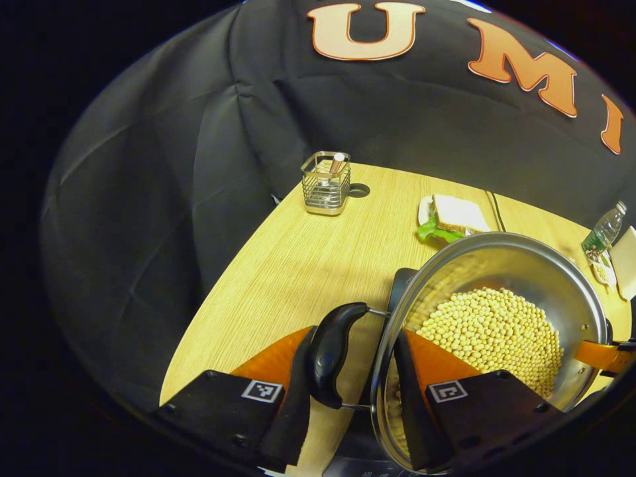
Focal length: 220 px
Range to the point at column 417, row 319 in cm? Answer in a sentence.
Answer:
The z-distance from the camera to the point at column 417, row 319 is 15.2 cm.
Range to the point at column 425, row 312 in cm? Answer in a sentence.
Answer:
The z-distance from the camera to the point at column 425, row 312 is 15.6 cm.
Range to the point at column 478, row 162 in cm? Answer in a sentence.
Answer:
The z-distance from the camera to the point at column 478, row 162 is 42.1 cm.
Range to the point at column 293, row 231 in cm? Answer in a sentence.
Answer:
The z-distance from the camera to the point at column 293, row 231 is 40.0 cm.
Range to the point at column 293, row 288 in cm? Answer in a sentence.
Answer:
The z-distance from the camera to the point at column 293, row 288 is 30.8 cm.
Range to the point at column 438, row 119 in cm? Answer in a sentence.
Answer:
The z-distance from the camera to the point at column 438, row 119 is 39.3 cm.
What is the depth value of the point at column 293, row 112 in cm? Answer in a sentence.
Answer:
The point at column 293, row 112 sits 55.6 cm from the camera.
